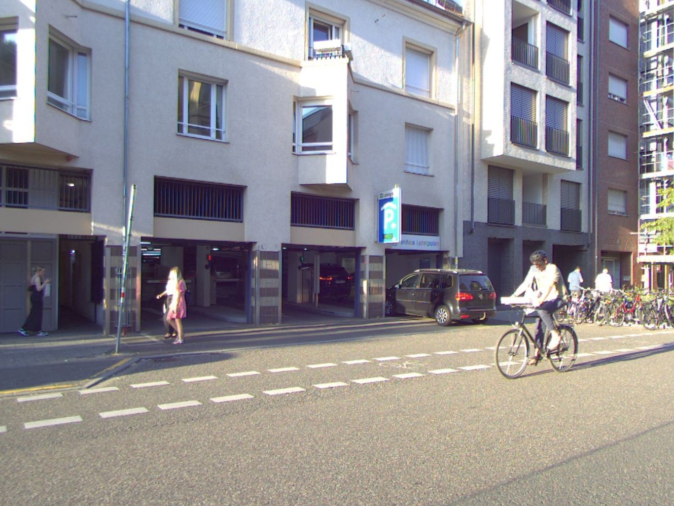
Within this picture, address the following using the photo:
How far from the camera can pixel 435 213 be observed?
61.5 ft

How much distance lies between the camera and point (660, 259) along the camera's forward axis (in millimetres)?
26178

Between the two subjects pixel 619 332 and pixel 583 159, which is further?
pixel 583 159

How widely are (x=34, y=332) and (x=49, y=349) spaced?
2.31 meters

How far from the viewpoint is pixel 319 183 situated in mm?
15344

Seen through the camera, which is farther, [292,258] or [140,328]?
[292,258]

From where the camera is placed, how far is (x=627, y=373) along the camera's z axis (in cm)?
759

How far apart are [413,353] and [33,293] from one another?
28.2 ft

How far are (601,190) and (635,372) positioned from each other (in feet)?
67.7

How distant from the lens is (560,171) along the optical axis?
2339cm

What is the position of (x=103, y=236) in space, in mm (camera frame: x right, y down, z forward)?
(-5550, -369, 11637)

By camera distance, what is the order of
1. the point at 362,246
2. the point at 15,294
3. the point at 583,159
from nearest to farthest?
the point at 15,294 < the point at 362,246 < the point at 583,159

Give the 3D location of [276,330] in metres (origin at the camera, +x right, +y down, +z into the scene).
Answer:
(-1.53, 1.86, 12.42)

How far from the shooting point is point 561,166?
22.1 metres

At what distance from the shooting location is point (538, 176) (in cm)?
2281

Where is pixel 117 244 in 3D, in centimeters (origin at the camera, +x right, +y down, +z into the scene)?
(-529, -20, 1183)

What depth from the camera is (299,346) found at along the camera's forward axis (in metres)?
10.3

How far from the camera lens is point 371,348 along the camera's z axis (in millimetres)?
9977

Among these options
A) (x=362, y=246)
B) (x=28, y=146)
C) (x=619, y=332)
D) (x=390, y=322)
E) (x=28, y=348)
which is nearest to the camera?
(x=28, y=348)

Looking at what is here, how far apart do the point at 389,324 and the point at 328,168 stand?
471cm

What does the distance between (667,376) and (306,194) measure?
10.5 metres

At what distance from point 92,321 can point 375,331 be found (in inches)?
301

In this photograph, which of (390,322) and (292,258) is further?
(292,258)
